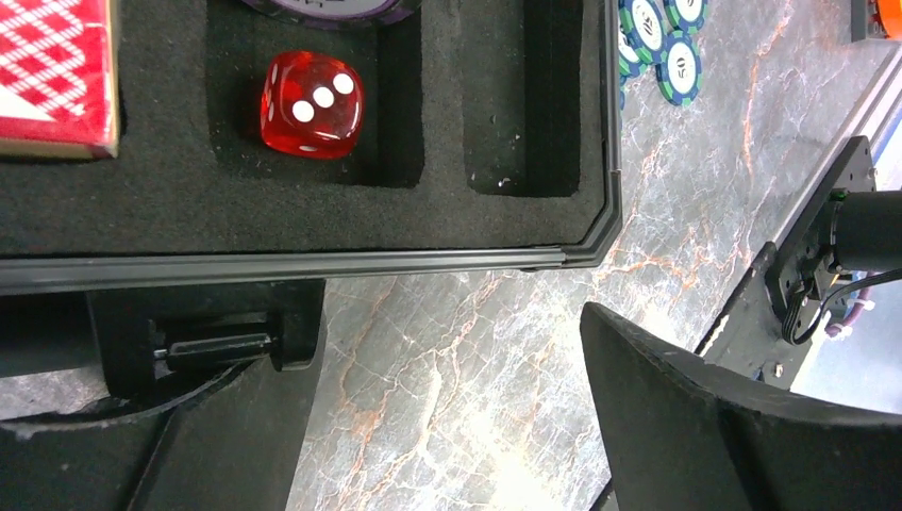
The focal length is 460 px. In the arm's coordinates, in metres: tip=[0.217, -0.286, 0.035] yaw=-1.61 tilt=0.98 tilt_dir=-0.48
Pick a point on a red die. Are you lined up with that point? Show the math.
Red die: pixel (311, 103)
Going straight down, the gripper lands at: (413, 305)
Gap right in the image ≈ -0.053 m
Gap up in the image ≈ 0.050 m
Image right, in the arm's axes = (cos(yaw), sin(yaw)) = (cos(-1.61), sin(-1.61)) = (-0.039, -0.999)
Image up, in the arm's axes = (-sin(yaw), cos(yaw)) = (0.999, -0.039)
Move = gap right × image right + gap up × image up = -0.053 × (-0.039, -0.999) + 0.050 × (0.999, -0.039) = (0.052, 0.051) m
Target = tip + move = (0.217, -0.286) + (0.052, 0.051) = (0.269, -0.235) m
Length of the move = √(0.052² + 0.051²) = 0.073 m
Lined up (within 0.02 m)? 0.073 ≥ 0.02, so no
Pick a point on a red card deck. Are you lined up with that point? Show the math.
Red card deck: pixel (52, 75)
Going straight down, the gripper lands at: (413, 305)
Gap right in the image ≈ -0.089 m
Gap up in the image ≈ 0.045 m
Image right, in the arm's axes = (cos(yaw), sin(yaw)) = (cos(-1.61), sin(-1.61)) = (-0.039, -0.999)
Image up, in the arm's axes = (-sin(yaw), cos(yaw)) = (0.999, -0.039)
Move = gap right × image right + gap up × image up = -0.089 × (-0.039, -0.999) + 0.045 × (0.999, -0.039) = (0.048, 0.087) m
Target = tip + move = (0.217, -0.286) + (0.048, 0.087) = (0.265, -0.199) m
Length of the move = √(0.048² + 0.087²) = 0.099 m
Lined up (within 0.02 m)? 0.099 ≥ 0.02, so no
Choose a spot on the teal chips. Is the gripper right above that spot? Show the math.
Teal chips: pixel (672, 49)
Going straight down, the gripper lands at: (413, 305)
Gap right in the image ≈ 0.155 m
Gap up in the image ≈ 0.126 m
Image right, in the arm's axes = (cos(yaw), sin(yaw)) = (cos(-1.61), sin(-1.61)) = (-0.039, -0.999)
Image up, in the arm's axes = (-sin(yaw), cos(yaw)) = (0.999, -0.039)
Move = gap right × image right + gap up × image up = 0.155 × (-0.039, -0.999) + 0.126 × (0.999, -0.039) = (0.120, -0.160) m
Target = tip + move = (0.217, -0.286) + (0.120, -0.160) = (0.337, -0.446) m
Length of the move = √(0.120² + (-0.160)²) = 0.200 m
Lined up (within 0.02 m)? 0.200 ≥ 0.02, so no
